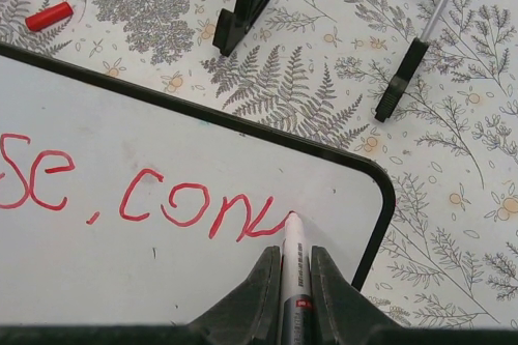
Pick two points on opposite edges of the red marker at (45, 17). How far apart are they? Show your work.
True size ~ 4.3 cm
Edge pixels: (27, 27), (70, 6)
Size in pixels = sqrt((70 - 27)**2 + (27 - 6)**2) = 48 px
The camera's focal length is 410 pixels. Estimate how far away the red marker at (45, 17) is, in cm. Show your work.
Distance = focal length * true size / size in pixels = 410 * 4.3 / 48 = 36.7 cm
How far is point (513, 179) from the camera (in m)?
0.312
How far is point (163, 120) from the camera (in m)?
0.185
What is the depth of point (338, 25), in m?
0.362
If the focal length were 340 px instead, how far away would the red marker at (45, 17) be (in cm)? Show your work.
Distance = focal length * true size / size in pixels = 340 * 4.3 / 48 = 30.5 cm
